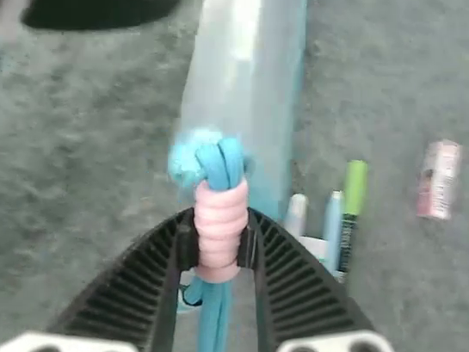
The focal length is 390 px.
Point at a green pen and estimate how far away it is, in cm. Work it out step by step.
Pixel: (355, 176)
Opposite edges: (345, 278), (358, 160)
Size in pixels = √((358 - 345)² + (278 - 160)²) = 119 px
Physical size ≈ 8.8 cm
Depth = focal length × physical size / size in pixels = 390 × 8.8 / 119 = 28.8 cm
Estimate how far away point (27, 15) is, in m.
0.11
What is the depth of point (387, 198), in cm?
30.3
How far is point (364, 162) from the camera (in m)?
0.30
